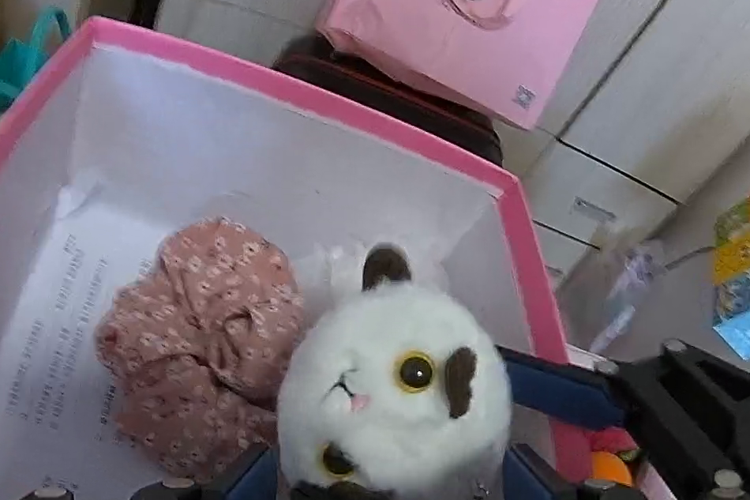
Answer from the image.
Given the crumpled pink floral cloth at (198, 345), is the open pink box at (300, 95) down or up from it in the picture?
up
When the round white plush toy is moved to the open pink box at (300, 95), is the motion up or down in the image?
up
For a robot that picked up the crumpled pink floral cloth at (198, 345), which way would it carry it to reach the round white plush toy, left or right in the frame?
right
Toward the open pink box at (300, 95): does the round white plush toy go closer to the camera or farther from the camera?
farther
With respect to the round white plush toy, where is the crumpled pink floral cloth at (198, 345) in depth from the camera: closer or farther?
farther
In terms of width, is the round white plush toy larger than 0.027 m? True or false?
true
